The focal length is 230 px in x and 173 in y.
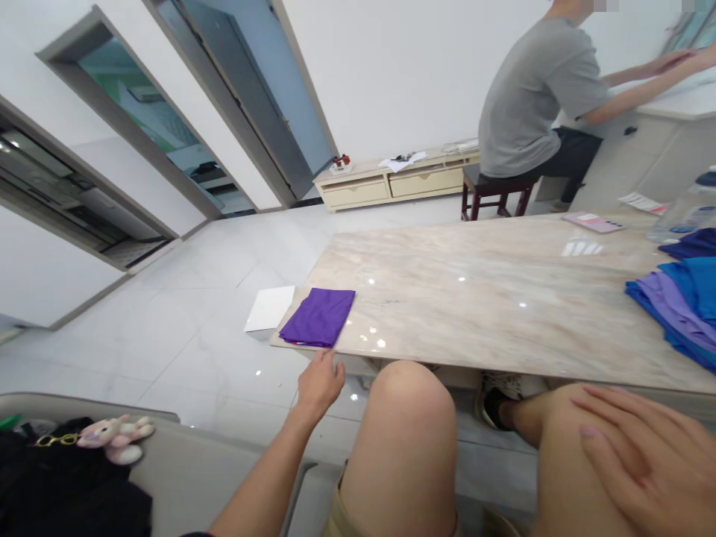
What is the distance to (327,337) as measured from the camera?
0.60 meters

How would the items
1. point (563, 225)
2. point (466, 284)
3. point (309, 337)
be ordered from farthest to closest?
1. point (563, 225)
2. point (466, 284)
3. point (309, 337)

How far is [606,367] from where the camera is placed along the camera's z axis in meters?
0.44

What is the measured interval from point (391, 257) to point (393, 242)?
129 millimetres

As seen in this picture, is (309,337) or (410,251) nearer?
(309,337)

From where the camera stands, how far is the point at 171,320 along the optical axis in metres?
1.58

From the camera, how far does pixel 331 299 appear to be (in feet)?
2.36

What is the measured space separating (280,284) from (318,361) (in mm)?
1209

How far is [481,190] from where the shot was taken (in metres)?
1.21

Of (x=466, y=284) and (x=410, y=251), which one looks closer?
(x=466, y=284)

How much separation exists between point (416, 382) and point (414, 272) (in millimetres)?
490

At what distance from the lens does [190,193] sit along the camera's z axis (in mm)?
2963

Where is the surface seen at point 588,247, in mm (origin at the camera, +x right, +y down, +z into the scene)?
(646, -77, 684)

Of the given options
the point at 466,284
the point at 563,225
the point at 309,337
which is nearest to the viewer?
the point at 309,337

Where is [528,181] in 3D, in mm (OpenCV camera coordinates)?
(821, -561, 1164)

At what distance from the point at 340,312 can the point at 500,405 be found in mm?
491

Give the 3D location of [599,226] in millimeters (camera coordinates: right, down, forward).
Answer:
(740, -171, 751)

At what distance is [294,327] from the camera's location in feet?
2.16

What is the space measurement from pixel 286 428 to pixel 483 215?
2035 millimetres

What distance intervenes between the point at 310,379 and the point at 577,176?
1.57 metres

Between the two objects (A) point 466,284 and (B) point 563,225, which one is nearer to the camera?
(A) point 466,284

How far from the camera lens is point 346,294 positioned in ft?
2.39

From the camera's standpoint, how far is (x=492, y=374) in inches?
26.65
